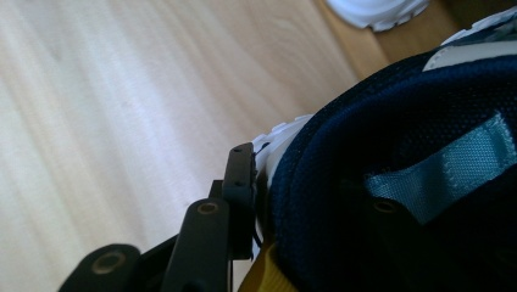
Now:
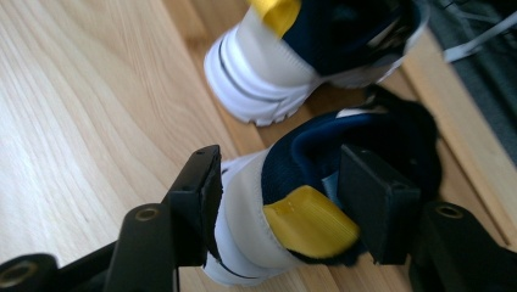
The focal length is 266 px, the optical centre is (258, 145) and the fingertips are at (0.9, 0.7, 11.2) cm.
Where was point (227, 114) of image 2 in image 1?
[339, 22]
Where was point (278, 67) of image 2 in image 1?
out of view
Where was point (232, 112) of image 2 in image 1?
[346, 18]
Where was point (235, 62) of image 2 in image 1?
out of view
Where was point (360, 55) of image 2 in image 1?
out of view
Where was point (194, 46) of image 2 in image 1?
out of view
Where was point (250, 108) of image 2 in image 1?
[368, 11]
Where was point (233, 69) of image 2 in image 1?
out of view
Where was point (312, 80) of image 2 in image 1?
out of view
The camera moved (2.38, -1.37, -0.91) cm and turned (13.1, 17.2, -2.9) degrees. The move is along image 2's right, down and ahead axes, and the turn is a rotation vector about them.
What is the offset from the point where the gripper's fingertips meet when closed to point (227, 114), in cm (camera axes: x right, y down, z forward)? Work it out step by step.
In image 1: (339, 22)
Lens distortion: small
With the camera's turn undone = (339, 22) rotated by (-13.1, -17.2, 2.9) degrees = (258, 96)
Parallax in x = 258 − 227 = 31 px
Pixels from centre = 258 − 258 = 0 px
Depth = (focal length × move right − pixels from centre × move ahead) ÷ parallax = (266 × 2.38 − 0 × (-0.91)) ÷ 31 = (633.08 − 0) ÷ 31 = 633.08 ÷ 31 = 20.4 cm
Right of the camera = (x − centre x) × depth ÷ focal length = (227 − 258) × 20.4 ÷ 266 = -2.4 cm
Down from the camera = (y − centre y) × depth ÷ focal length = (114 − 145) × 20.4 ÷ 266 = -2.4 cm
From the fingertips = (right, down, depth) − fingertips = (-2.4, -2.4, 20.4) − (0.9, 0.7, 11.2) = (-3.3, -3.1, 9.2) cm
Would the fingertips close on that exact spot? no
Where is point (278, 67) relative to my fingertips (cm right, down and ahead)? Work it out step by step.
In image 1: out of view, so can't triangulate
Depth ≈ 17.3 cm
Right of the camera = (x − centre x) × depth ÷ focal length = (278 − 258) × 17.3 ÷ 266 = 1.3 cm
Down from the camera = (y − centre y) × depth ÷ focal length = (67 − 145) × 17.3 ÷ 266 = -5.1 cm
From the fingertips = (right, down, depth) − fingertips = (1.3, -5.1, 17.3) − (0.9, 0.7, 11.2) = (0.4, -5.8, 6.1) cm
Would the fingertips close on that exact spot? no
